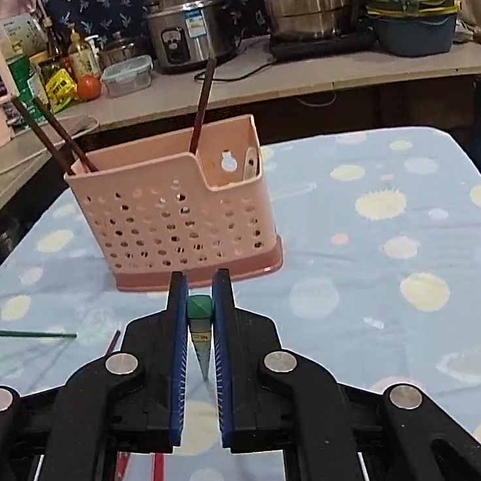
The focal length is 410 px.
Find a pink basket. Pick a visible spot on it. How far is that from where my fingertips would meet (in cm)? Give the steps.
Where the fingertips would meet: pixel (204, 296), depth: about 12.9 cm
Pink basket: pixel (164, 210), depth: about 37.2 cm
Ahead = object depth - fingertip depth = 37.2 - 12.9 = 24.3 cm
Right of the fingertips: about -3.5 cm
Down from the fingertips: about -1.4 cm
Total distance = sqrt(ahead^2 + right^2 + down^2) = sqrt(24.3^2 + (-3.5)^2 + (-1.4)^2) = 24.6 cm
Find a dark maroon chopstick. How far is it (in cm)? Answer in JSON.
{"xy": [197, 131], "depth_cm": 38.9}
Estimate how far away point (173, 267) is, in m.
0.41
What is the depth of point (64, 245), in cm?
55.9
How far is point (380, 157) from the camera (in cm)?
53.1
